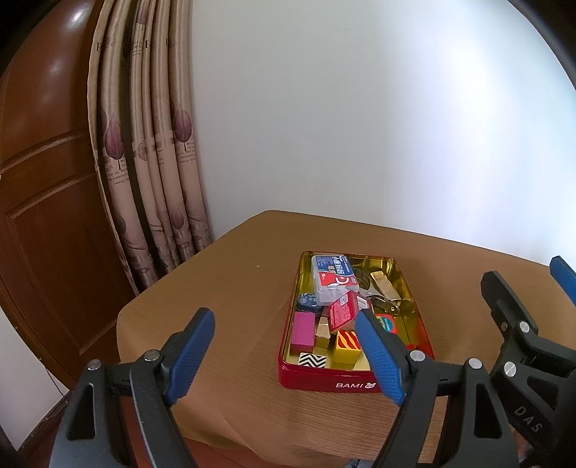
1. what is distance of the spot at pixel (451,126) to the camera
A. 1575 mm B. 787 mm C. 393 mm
C.
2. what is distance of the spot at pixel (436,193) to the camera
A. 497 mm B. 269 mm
A.
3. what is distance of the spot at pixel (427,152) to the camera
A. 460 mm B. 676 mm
A.
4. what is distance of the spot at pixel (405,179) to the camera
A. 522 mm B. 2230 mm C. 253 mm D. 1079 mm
A.
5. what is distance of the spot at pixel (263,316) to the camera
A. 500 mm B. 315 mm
B.
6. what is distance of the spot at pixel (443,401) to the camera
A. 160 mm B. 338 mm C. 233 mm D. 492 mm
A.
